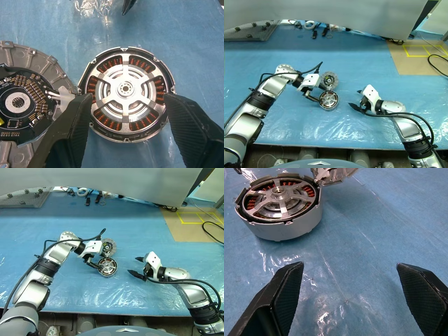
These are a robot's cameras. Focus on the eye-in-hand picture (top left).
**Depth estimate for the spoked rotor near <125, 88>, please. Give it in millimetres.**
It's 132mm away.

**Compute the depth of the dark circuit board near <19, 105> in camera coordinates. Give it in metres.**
About 0.103m from the camera.

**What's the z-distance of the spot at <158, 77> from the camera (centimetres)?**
The depth is 13.6cm.

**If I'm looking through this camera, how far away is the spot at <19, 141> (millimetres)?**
Around 96mm.

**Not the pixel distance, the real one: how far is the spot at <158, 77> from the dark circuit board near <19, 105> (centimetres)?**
Roughly 12.2cm in a straight line.

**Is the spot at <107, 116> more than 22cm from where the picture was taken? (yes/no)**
No.

